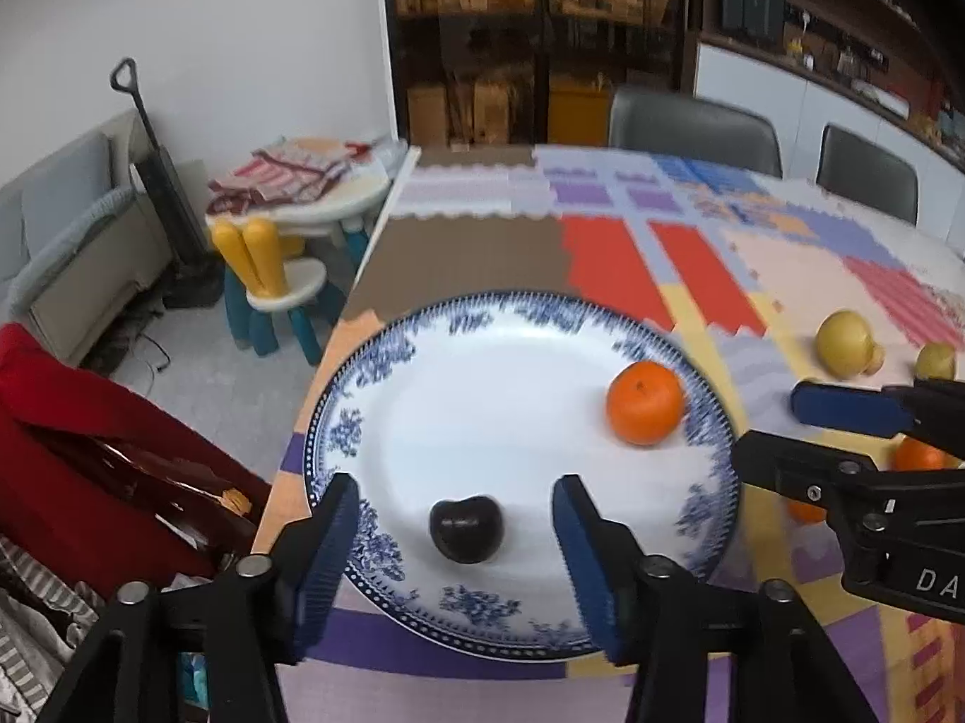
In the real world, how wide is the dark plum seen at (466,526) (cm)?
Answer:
Roughly 2.8 centimeters.
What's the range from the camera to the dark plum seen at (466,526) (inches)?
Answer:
Somewhere near 6.1 inches.
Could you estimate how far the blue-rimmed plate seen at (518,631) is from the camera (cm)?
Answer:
It's 13.6 centimeters away.
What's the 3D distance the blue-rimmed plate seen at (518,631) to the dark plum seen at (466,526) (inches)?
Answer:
About 1.8 inches apart.
